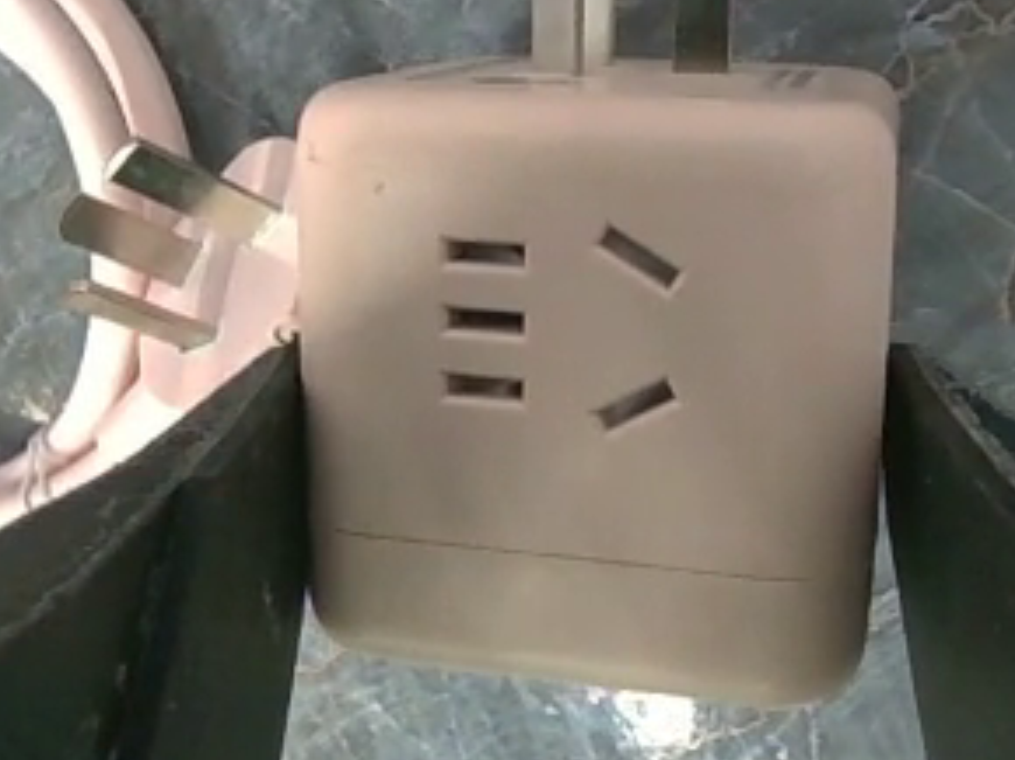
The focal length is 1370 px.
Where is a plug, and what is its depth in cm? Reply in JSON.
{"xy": [596, 274], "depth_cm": 12.1}
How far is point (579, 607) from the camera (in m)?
0.12
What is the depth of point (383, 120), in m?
0.12
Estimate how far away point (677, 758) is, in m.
0.19
